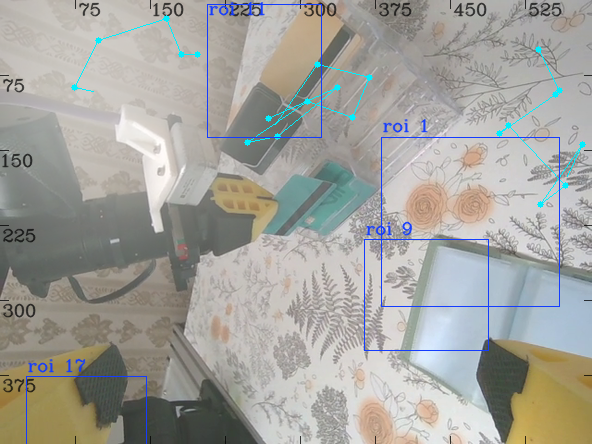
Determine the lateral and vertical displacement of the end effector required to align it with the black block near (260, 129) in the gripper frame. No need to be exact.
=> 0.04 m left and 0.00 m up
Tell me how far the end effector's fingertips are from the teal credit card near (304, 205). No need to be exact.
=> around 0.26 m
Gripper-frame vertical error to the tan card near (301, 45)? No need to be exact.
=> 0.08 m up
